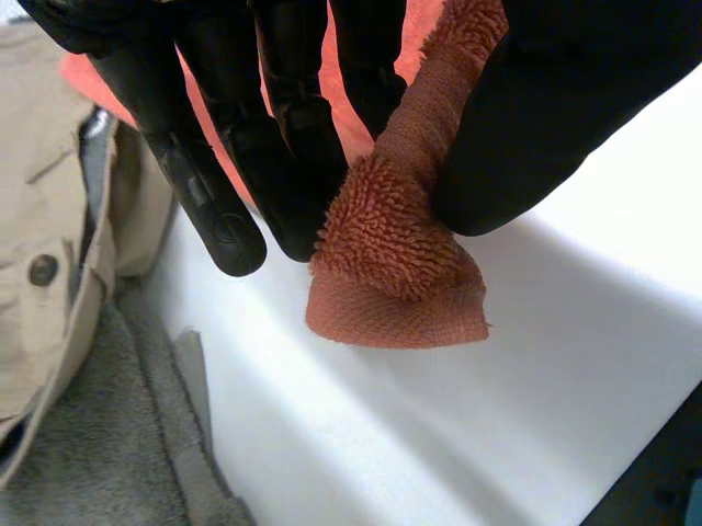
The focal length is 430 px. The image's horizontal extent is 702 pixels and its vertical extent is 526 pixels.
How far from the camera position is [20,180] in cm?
28.9

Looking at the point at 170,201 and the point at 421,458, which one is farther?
the point at 170,201

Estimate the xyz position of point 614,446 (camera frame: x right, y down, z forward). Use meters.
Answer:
(0.119, 0.082, 0.194)

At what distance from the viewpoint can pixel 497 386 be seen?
213 millimetres

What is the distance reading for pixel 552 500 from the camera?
19.7 cm

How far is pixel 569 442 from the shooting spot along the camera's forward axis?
0.655 ft

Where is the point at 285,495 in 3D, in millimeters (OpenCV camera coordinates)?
(-37, 126, 236)

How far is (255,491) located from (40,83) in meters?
0.31

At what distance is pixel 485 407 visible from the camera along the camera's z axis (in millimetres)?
213

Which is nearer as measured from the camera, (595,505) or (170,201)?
(595,505)

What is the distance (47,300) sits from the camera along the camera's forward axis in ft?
0.75

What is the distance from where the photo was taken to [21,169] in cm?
29.0

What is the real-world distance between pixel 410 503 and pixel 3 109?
37.2 centimetres

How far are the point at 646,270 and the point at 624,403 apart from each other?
0.209ft

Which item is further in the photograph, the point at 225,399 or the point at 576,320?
the point at 225,399

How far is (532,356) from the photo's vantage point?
0.692ft

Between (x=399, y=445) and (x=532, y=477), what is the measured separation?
0.06m

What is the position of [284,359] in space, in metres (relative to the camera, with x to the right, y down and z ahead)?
(-0.039, 0.054, 0.250)

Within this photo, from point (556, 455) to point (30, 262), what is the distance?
0.29 m

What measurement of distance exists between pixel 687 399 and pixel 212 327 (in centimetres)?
24.9

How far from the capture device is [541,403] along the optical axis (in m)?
0.21
